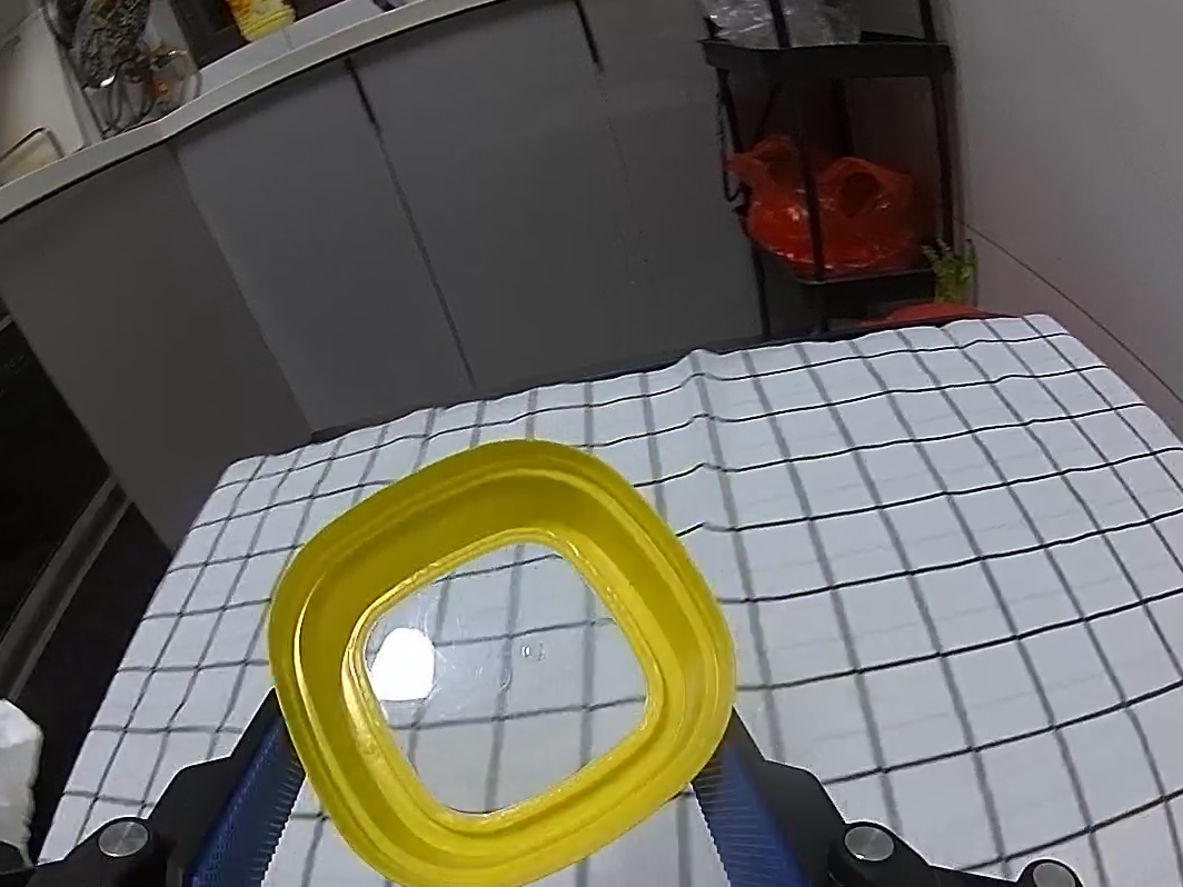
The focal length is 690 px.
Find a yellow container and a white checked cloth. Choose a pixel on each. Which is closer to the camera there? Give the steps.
Yellow container: pixel (525, 491), depth ≈ 12.7 cm
White checked cloth: pixel (994, 601), depth ≈ 24.6 cm
Compare the depths: 12.7 < 24.6
Closer: yellow container
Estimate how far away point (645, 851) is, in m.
0.226
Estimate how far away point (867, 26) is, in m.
0.569
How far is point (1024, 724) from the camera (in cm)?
20.2
